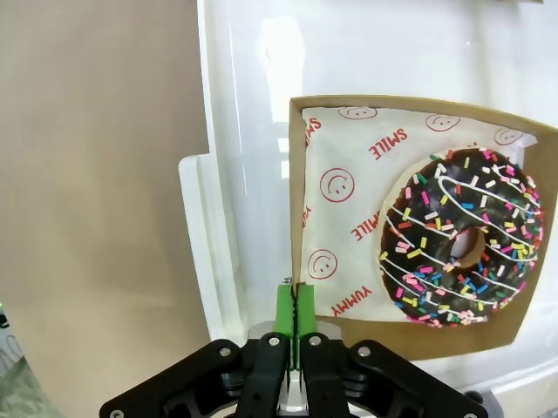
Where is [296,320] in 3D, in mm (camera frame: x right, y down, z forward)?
(7, 45, 132)

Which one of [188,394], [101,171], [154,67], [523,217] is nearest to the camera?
[188,394]

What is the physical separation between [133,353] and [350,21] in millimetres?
276

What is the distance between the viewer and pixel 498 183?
0.13 metres

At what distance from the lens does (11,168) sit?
0.619ft

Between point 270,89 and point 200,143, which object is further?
point 200,143

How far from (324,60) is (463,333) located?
179 millimetres

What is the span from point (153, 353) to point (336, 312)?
0.15m

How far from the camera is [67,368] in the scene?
0.24 metres

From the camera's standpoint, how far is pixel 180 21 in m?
0.15

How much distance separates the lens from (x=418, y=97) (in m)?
0.15

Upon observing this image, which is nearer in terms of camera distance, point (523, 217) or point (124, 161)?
point (523, 217)

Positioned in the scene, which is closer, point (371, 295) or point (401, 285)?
point (401, 285)

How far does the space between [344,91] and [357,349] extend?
0.396ft

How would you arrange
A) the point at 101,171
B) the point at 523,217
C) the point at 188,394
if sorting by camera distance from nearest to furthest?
the point at 188,394 → the point at 523,217 → the point at 101,171

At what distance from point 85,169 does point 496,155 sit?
0.804ft

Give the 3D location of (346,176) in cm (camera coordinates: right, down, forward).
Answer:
(3.4, -2.1, 16.0)

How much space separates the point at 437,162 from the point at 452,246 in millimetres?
41

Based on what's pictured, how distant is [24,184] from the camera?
0.627 feet

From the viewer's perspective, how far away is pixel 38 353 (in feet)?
0.80

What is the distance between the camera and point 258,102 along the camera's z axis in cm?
15.4

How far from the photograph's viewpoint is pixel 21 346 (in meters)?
0.24

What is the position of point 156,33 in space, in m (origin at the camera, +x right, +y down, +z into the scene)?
(-0.074, -0.109, 0.157)
